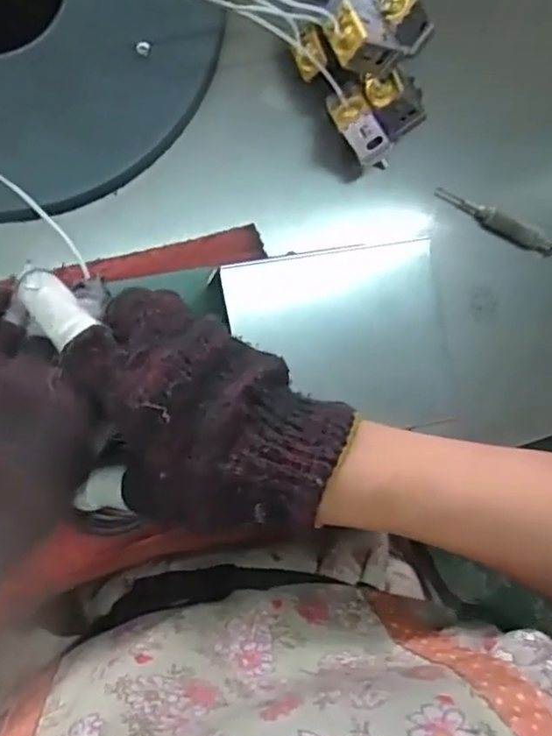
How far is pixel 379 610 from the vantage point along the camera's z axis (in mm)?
335

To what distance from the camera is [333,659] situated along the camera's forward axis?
0.296 m

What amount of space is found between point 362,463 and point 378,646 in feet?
0.278

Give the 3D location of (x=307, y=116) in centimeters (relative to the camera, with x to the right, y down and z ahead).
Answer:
(2.3, -18.5, 47.5)

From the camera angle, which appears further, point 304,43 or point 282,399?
point 304,43

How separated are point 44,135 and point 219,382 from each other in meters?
0.233

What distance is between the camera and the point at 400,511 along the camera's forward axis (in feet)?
1.004

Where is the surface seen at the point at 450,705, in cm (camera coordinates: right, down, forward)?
(6.0, 11.5, 22.5)

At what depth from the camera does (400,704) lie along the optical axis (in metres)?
0.226

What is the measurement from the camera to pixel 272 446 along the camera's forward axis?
0.298 meters

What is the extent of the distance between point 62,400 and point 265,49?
298 millimetres

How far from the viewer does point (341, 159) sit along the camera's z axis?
0.481m

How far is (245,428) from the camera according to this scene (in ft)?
0.986

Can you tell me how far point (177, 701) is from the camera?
256mm

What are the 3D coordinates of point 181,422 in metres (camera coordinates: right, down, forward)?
(-0.043, 0.025, 0.299)

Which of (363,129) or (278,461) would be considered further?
(363,129)

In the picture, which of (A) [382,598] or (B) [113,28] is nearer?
(A) [382,598]

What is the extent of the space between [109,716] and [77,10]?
0.415m

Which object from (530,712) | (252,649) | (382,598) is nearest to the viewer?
(530,712)

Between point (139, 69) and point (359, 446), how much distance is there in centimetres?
30.0

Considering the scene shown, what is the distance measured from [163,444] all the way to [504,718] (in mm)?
173

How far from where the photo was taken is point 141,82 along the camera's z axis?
436mm

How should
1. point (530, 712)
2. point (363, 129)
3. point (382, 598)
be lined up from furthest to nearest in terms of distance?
point (363, 129) → point (382, 598) → point (530, 712)
